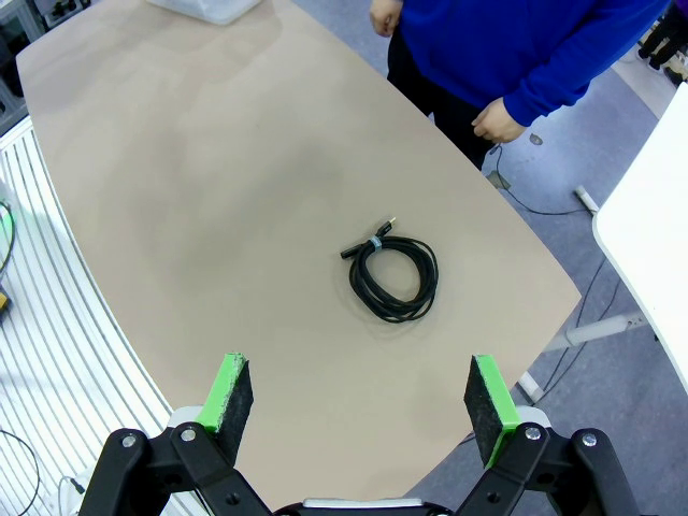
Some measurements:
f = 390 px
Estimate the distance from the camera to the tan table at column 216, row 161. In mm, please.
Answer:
565 millimeters.
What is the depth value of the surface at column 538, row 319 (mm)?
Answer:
561 millimeters.
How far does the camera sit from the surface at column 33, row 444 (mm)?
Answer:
501 millimeters.
